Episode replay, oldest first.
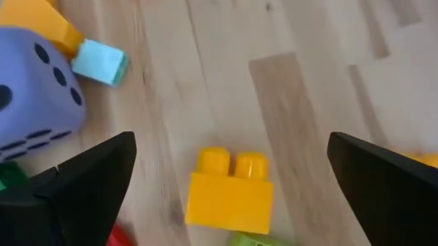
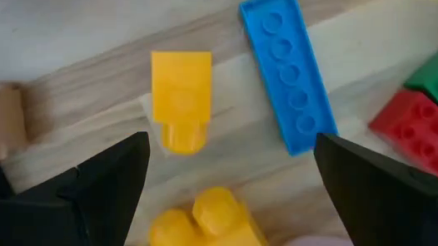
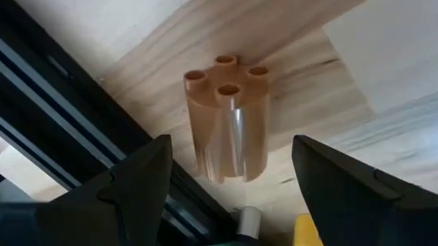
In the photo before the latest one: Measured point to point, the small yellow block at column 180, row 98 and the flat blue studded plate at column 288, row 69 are three inches apart.
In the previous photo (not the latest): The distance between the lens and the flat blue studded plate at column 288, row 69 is six inches.
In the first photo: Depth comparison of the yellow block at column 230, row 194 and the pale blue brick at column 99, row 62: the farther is the pale blue brick.
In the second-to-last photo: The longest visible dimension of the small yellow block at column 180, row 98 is two inches.
